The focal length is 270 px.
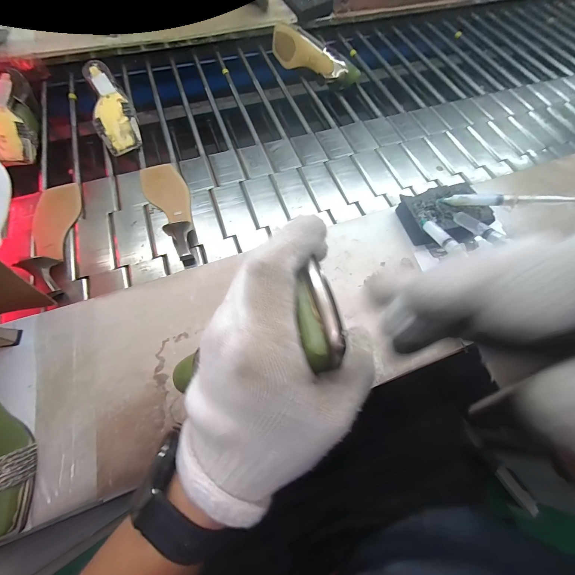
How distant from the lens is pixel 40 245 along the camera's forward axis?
0.461 meters

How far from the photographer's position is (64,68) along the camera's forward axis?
0.706 meters

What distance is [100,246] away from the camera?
482mm

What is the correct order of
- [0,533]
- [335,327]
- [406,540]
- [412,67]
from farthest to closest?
[412,67] → [406,540] → [0,533] → [335,327]

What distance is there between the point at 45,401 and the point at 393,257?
0.509m

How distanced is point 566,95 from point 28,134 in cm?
134.1

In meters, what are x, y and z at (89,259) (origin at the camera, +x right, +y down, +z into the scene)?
(-0.343, -0.048, 0.468)

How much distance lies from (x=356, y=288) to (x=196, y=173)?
41.3 centimetres

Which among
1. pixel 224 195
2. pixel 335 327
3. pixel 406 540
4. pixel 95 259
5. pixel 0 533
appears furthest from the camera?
pixel 224 195

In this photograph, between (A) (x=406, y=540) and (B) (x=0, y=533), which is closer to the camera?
(B) (x=0, y=533)

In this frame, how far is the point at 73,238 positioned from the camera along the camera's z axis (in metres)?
0.484

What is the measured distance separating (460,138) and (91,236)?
2.724 feet

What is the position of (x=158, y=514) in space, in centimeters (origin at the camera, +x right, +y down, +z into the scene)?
(-6.8, 12.0, 14.2)

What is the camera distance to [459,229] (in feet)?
1.340

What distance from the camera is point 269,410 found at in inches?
5.14

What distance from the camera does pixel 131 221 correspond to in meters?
0.504

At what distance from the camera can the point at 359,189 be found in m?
0.569

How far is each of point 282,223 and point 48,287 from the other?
0.395 m

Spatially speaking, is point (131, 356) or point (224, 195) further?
point (224, 195)

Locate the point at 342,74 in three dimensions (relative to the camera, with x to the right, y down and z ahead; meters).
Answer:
(0.135, -0.523, 0.662)

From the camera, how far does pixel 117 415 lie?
0.321 metres

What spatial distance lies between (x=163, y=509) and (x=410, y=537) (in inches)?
13.04

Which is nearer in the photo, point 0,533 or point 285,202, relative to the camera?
point 0,533
